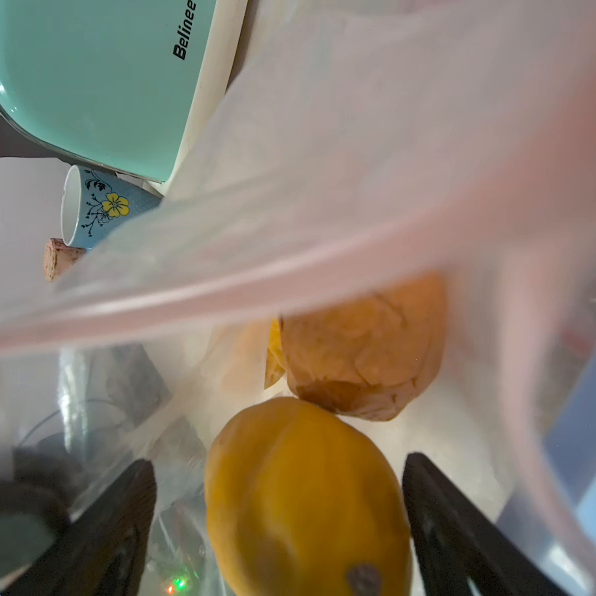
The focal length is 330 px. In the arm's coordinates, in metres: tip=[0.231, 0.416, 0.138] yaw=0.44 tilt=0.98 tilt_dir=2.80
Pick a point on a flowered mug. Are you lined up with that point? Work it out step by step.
Flowered mug: pixel (102, 206)
Where the gripper would land if lowered straight down: (281, 477)
Gap right in the image ≈ -0.291 m
Gap up in the image ≈ 0.166 m
Image right, in the arm's axes = (cos(yaw), sin(yaw)) = (cos(0.44), sin(0.44)) = (0.905, 0.426)
Image up, in the arm's axes = (-sin(yaw), cos(yaw)) = (-0.426, 0.905)
Move = gap right × image right + gap up × image up = -0.291 × (0.905, 0.426) + 0.166 × (-0.426, 0.905) = (-0.334, 0.026) m
Target = tip + move = (0.231, 0.416) + (-0.334, 0.026) = (-0.103, 0.442) m
Length of the move = √((-0.334)² + 0.026²) = 0.335 m
Lined up (within 0.02 m)? 0.335 ≥ 0.02, so no
